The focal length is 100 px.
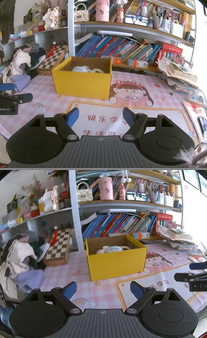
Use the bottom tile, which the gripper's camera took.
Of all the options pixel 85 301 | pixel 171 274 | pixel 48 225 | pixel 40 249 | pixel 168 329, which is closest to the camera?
pixel 168 329

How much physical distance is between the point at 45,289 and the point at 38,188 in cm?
80.5

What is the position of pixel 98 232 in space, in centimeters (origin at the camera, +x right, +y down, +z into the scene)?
(-4.0, -20.0, 69.6)

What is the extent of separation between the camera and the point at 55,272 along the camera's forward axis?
44.6 cm

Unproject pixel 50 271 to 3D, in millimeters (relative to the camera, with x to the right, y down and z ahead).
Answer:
(-282, 65, 452)

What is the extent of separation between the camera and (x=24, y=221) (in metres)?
0.53

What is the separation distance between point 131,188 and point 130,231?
1.155ft

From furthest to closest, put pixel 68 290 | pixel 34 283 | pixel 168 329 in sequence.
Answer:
pixel 34 283 → pixel 68 290 → pixel 168 329

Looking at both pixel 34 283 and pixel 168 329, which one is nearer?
pixel 168 329

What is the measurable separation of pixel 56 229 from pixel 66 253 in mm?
209

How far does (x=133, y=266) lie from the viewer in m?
0.38

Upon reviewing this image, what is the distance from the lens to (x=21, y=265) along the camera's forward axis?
337 millimetres

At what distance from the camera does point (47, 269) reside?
47.0 centimetres

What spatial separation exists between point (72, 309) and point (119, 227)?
711 mm

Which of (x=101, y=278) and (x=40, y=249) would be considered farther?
(x=40, y=249)

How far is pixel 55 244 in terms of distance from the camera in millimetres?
540

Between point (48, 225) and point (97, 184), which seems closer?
point (97, 184)

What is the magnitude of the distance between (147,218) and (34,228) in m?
0.96

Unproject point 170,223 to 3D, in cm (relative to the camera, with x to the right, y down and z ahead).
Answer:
(63.9, -34.6, 71.5)

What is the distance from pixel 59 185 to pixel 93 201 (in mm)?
404

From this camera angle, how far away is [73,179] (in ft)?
1.36

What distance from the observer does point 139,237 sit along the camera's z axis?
69.1 cm

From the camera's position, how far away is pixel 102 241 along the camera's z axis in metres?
0.53
